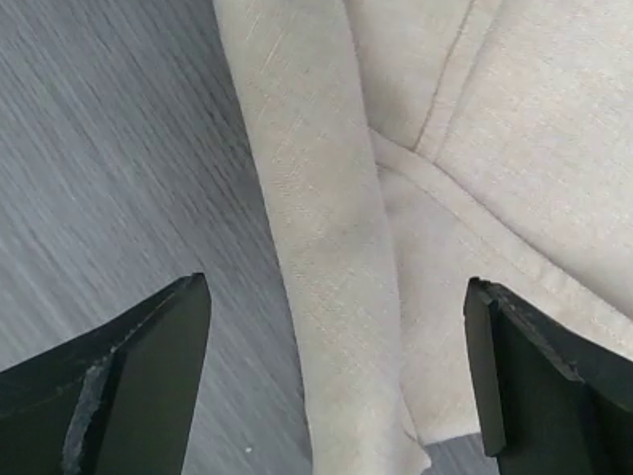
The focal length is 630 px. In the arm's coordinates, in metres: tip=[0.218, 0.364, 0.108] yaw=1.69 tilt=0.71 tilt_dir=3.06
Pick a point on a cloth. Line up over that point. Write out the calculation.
Cloth: at (545, 74)
Where the gripper would land: (311, 244)
Gap right in the image ≈ 0.092 m
Gap up in the image ≈ 0.057 m
Image right, in the arm's axes = (cos(yaw), sin(yaw)) = (cos(1.69), sin(1.69)) = (-0.119, 0.993)
Image up, in the arm's axes = (-sin(yaw), cos(yaw)) = (-0.993, -0.119)
Move = gap right × image right + gap up × image up = 0.092 × (-0.119, 0.993) + 0.057 × (-0.993, -0.119) = (-0.068, 0.085) m
Target = tip + move = (0.218, 0.364) + (-0.068, 0.085) = (0.150, 0.449) m
Length of the move = √((-0.068)² + 0.085²) = 0.109 m
Lined up before the move (within 0.02 m)? 0.109 ≥ 0.02, so no
